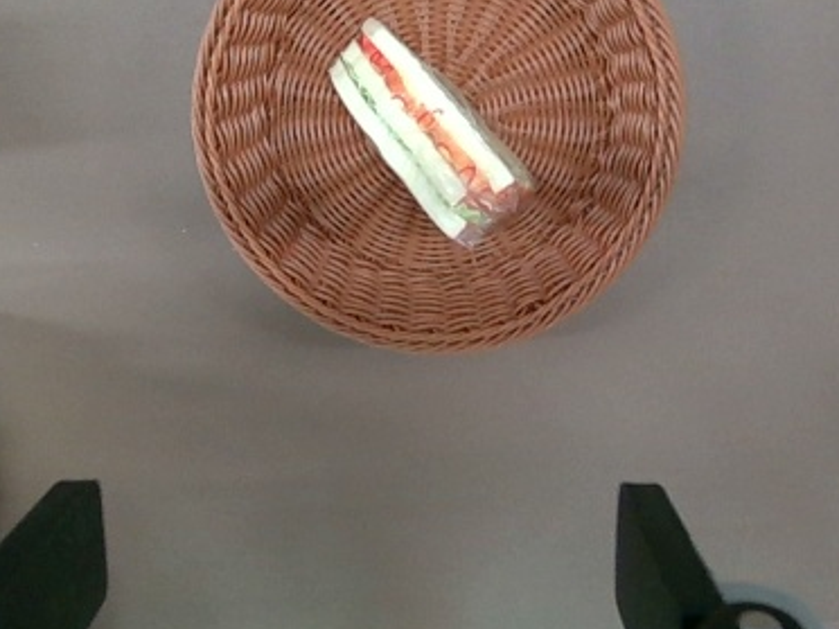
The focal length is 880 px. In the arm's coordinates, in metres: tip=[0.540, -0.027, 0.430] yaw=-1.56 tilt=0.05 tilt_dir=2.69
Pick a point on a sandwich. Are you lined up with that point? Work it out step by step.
Sandwich: at (427, 136)
Where the gripper would land: (420, 188)
Gap right in the image ≈ 0.004 m
Gap up in the image ≈ 0.027 m
Image right, in the arm's axes = (cos(yaw), sin(yaw)) = (cos(-1.56), sin(-1.56)) = (0.011, -1.000)
Image up, in the arm's axes = (-sin(yaw), cos(yaw)) = (1.000, 0.011)
Move = gap right × image right + gap up × image up = 0.004 × (0.011, -1.000) + 0.027 × (1.000, 0.011) = (0.027, -0.004) m
Target = tip + move = (0.540, -0.027) + (0.027, -0.004) = (0.567, -0.031) m
Distance to move = √(0.027² + (-0.004)²) = 0.027 m
Lined up (within 0.02 m)? 0.027 ≥ 0.02, so no
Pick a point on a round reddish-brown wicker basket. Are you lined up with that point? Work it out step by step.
Round reddish-brown wicker basket: at (303, 3)
Where the gripper would land: (420, 188)
Gap right in the image ≈ -0.075 m
Gap up in the image ≈ 0.101 m
Image right, in the arm's axes = (cos(yaw), sin(yaw)) = (cos(-1.56), sin(-1.56)) = (0.011, -1.000)
Image up, in the arm's axes = (-sin(yaw), cos(yaw)) = (1.000, 0.011)
Move = gap right × image right + gap up × image up = -0.075 × (0.011, -1.000) + 0.101 × (1.000, 0.011) = (0.100, 0.076) m
Target = tip + move = (0.540, -0.027) + (0.100, 0.076) = (0.640, 0.049) m
Distance to move = √(0.100² + 0.076²) = 0.126 m
Lined up (within 0.02 m)? 0.126 ≥ 0.02, so no
